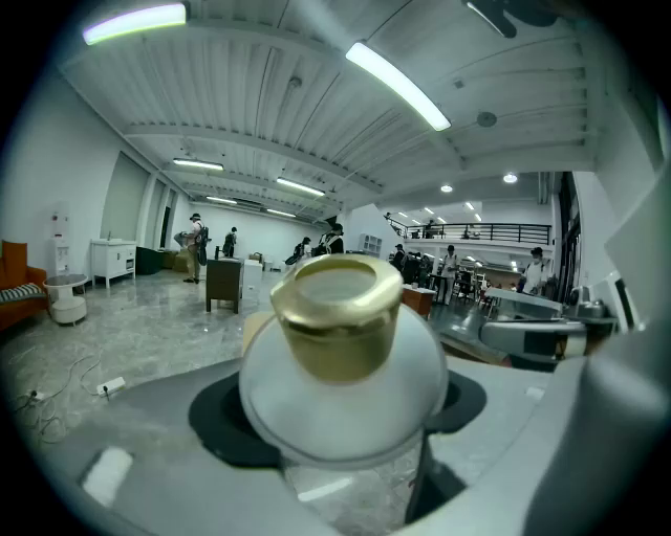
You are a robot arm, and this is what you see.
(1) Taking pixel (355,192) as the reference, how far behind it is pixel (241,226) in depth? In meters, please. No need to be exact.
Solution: 1.3 meters
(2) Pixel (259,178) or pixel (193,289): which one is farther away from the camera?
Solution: Pixel (259,178)
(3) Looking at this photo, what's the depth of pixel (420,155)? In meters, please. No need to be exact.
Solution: 2.0 meters
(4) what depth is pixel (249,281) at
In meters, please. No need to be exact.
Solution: 3.3 meters
